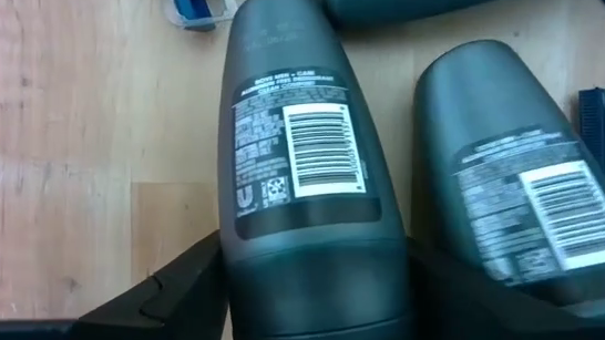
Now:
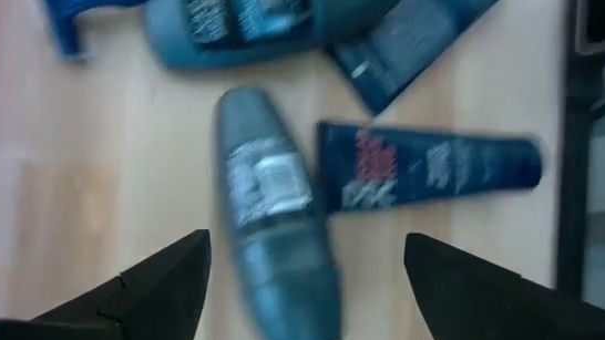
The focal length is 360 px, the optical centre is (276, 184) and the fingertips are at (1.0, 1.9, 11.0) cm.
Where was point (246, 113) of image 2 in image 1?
[481, 87]
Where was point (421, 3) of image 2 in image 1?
out of view
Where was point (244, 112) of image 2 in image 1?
[477, 86]
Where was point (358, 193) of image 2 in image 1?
out of view
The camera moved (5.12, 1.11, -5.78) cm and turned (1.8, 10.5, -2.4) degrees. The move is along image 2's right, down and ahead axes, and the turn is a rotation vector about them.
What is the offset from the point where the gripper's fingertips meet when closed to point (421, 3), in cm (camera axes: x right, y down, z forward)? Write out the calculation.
Match in image 1: out of view, so can't triangulate
Estimated depth ≈ 17.5 cm
Right of the camera = (x − centre x) × depth ÷ focal length = (421 − 276) × 17.5 ÷ 360 = 7.0 cm
Down from the camera = (y − centre y) × depth ÷ focal length = (3 − 184) × 17.5 ÷ 360 = -8.8 cm
Offset = (right, down, depth) − fingertips = (7.0, -8.8, 17.5) − (1.0, 1.9, 11.0) = (6.0, -10.7, 6.5) cm
Between the fingers? no
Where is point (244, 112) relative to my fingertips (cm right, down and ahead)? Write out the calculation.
Match in image 1: (477, 86)
Lens distortion: small
Without the rotation = (477, 86) rotated by (-1.8, -10.5, 2.4) degrees = (400, 112)
Shift in x = 400 − 244 = 156 px
Pixels from centre = 400 − 276 = 124 px
Depth = (focal length × move right − pixels from centre × move ahead) ÷ shift = (360 × 5.12 − 124 × (-5.78)) ÷ 156 = (1843.2 − (-716.72)) ÷ 156 = 2559.92 ÷ 156 = 16.4 cm
Right of the camera = (x − centre x) × depth ÷ focal length = (244 − 276) × 16.4 ÷ 360 = -1.5 cm
Down from the camera = (y − centre y) × depth ÷ focal length = (112 − 184) × 16.4 ÷ 360 = -3.3 cm
Offset = (right, down, depth) − fingertips = (-1.5, -3.3, 16.4) − (1.0, 1.9, 11.0) = (-2.5, -5.2, 5.4) cm
Between the fingers? no
